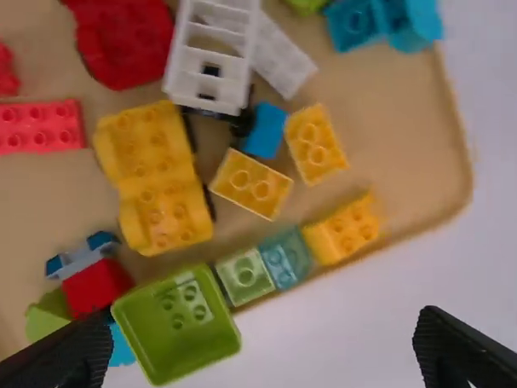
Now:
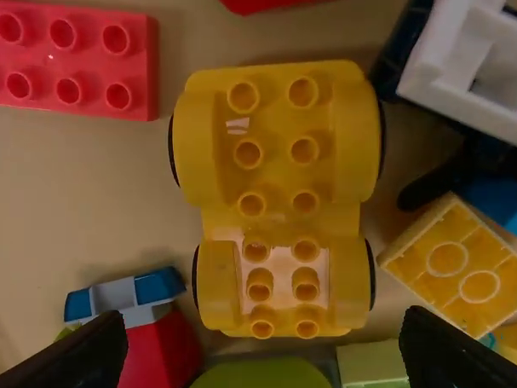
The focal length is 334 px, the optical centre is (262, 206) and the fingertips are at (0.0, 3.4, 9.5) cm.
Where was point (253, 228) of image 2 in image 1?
[143, 186]
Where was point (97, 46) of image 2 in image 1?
[52, 116]
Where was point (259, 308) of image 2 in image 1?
[158, 232]
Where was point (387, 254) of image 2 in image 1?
[213, 184]
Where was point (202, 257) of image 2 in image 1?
[121, 209]
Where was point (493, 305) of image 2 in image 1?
[272, 198]
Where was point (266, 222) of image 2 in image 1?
[149, 182]
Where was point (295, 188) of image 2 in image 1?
[157, 160]
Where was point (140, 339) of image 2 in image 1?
[95, 270]
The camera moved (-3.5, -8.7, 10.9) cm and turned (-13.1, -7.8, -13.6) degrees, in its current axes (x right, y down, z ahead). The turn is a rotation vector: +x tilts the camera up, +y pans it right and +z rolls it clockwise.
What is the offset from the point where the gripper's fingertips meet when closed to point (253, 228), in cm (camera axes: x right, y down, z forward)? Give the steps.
In image 1: (143, 186)
Lens distortion: small
Without the rotation = (143, 186) rotated by (13.1, 7.8, 13.6) degrees = (205, 87)
Shift in y = 87 − 228 = -141 px
Pixels from centre = 87 − 206 = -119 px
Depth = (focal length × move down − pixels from centre × move ahead) / shift = (334 × (-8.7) − (-119) × 10.9) / (-141) = (-2905.8 − (-1297.1)) / (-141) = -1608.7 / (-141) = 11.4 cm
Right of the camera = (x − centre x) × depth / focal length = (253 − 262) × 11.4 / 334 = -0.3 cm
Down from the camera = (y − centre y) × depth / focal length = (228 − 206) × 11.4 / 334 = 0.8 cm
Offset = (right, down, depth) − fingertips = (-0.3, 0.8, 11.4) − (0.0, 3.4, 9.5) = (-0.3, -2.6, 1.9) cm
Is that point where the fingertips would close? no
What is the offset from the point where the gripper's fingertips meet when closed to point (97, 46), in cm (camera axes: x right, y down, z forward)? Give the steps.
In image 1: (52, 116)
Lens distortion: small
Without the rotation = (52, 116) rotated by (13.1, 7.8, 13.6) degrees = (128, -8)
Shift in y = -8 − 46 = -54 px
Pixels from centre = -8 − 206 = -214 px
Depth = (focal length × move down − pixels from centre × move ahead) / shift = (334 × (-8.7) − (-214) × 10.9) / (-54) = (-2905.8 − (-2332.6)) / (-54) = -573.2 / (-54) = 10.6 cm
Right of the camera = (x − centre x) × depth / focal length = (97 − 262) × 10.6 / 334 = -5.2 cm
Down from the camera = (y − centre y) × depth / focal length = (46 − 206) × 10.6 / 334 = -5.1 cm
Offset = (right, down, depth) − fingertips = (-5.2, -5.1, 10.6) − (0.0, 3.4, 9.5) = (-5.2, -8.5, 1.1) cm
Is that point where the fingertips would close? no
